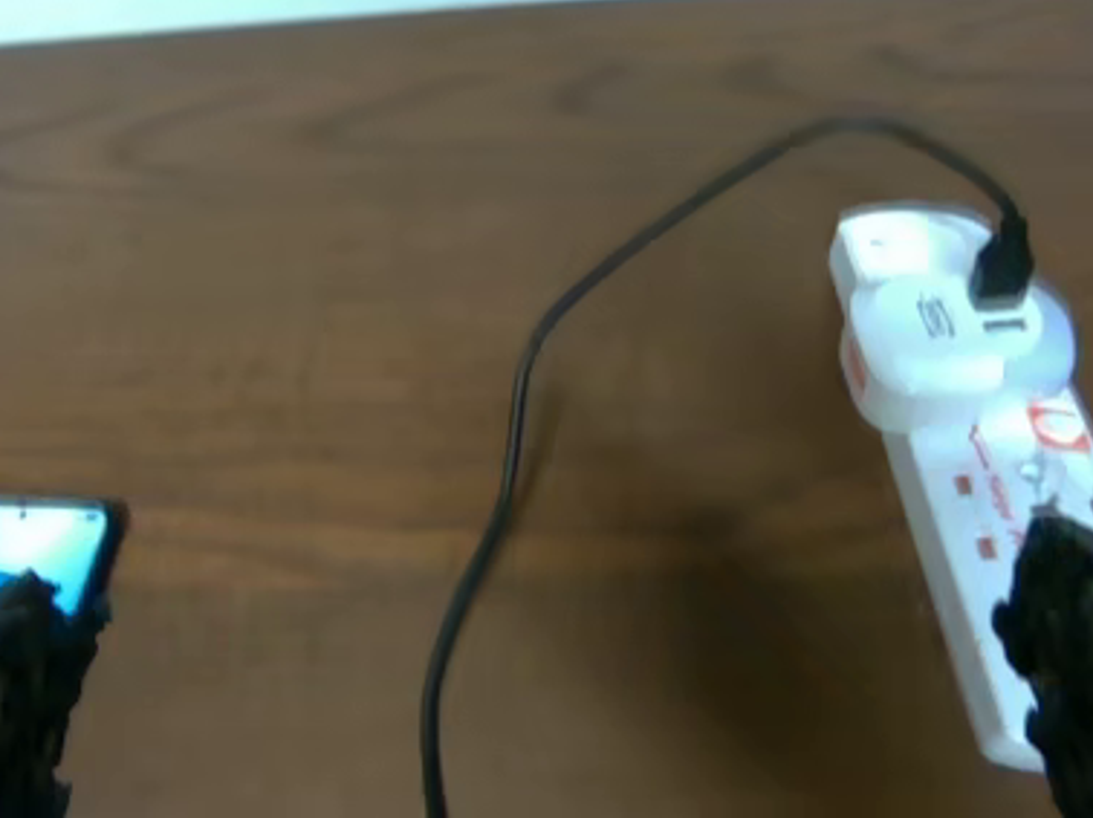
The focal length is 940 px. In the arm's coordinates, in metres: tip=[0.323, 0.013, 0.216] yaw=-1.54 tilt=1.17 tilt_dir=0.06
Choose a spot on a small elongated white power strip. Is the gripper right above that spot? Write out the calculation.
Small elongated white power strip: at (958, 368)
Spot straight below the gripper: below the image
Error right in the image ≈ 0.134 m
Error up in the image ≈ 0.148 m
Image right, in the arm's axes = (cos(yaw), sin(yaw)) = (cos(-1.54), sin(-1.54)) = (0.031, -1.000)
Image up, in the arm's axes = (-sin(yaw), cos(yaw)) = (1.000, 0.031)
Move = error right * image right + error up * image up = 0.134 * (0.031, -1.000) + 0.148 * (1.000, 0.031) = (0.152, -0.129) m
New position = tip + move = (0.323, 0.013) + (0.152, -0.129) = (0.475, -0.116) m
Distance to move = sqrt(0.152^2 + (-0.129)^2) = 0.199 m
Lined up (within 0.02 m)? 0.199 >= 0.02, so no
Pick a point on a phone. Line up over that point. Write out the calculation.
Phone: at (1, 539)
Spot straight below the gripper: below the image
Error right in the image ≈ -0.202 m
Error up in the image ≈ 0.127 m
Image right, in the arm's axes = (cos(yaw), sin(yaw)) = (cos(-1.54), sin(-1.54)) = (0.031, -1.000)
Image up, in the arm's axes = (-sin(yaw), cos(yaw)) = (1.000, 0.031)
Move = error right * image right + error up * image up = -0.202 * (0.031, -1.000) + 0.127 * (1.000, 0.031) = (0.121, 0.206) m
New position = tip + move = (0.323, 0.013) + (0.121, 0.206) = (0.444, 0.219) m
Distance to move = sqrt(0.121^2 + 0.206^2) = 0.239 m
Already lined up (within 0.02 m)? 0.239 >= 0.02, so no
